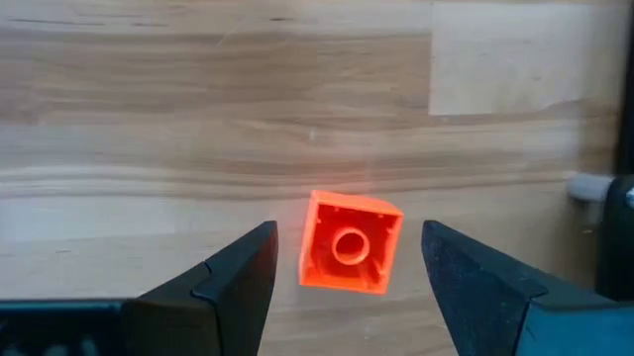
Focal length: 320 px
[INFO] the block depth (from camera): 4.7 inches
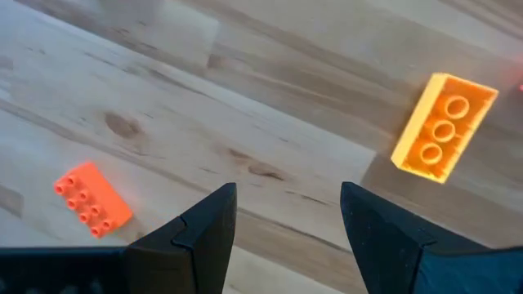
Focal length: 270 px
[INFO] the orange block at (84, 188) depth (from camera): 9.1 inches
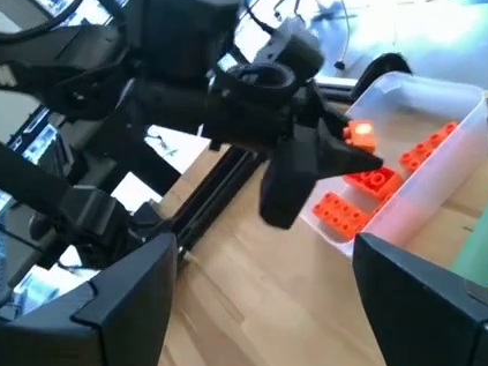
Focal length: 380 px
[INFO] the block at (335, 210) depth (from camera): 15.9 inches
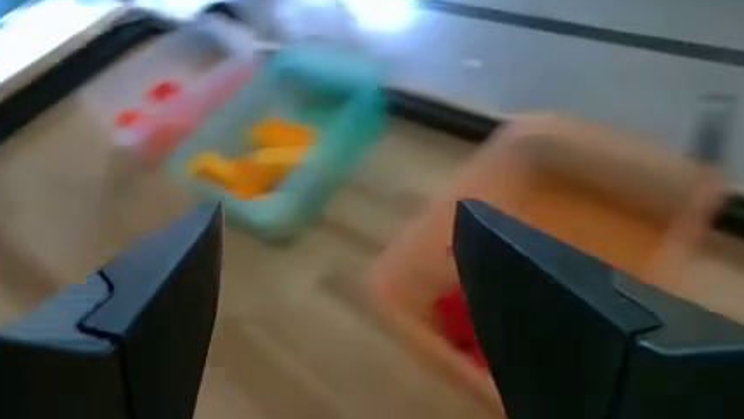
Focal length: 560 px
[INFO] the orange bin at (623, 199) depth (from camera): 15.1 inches
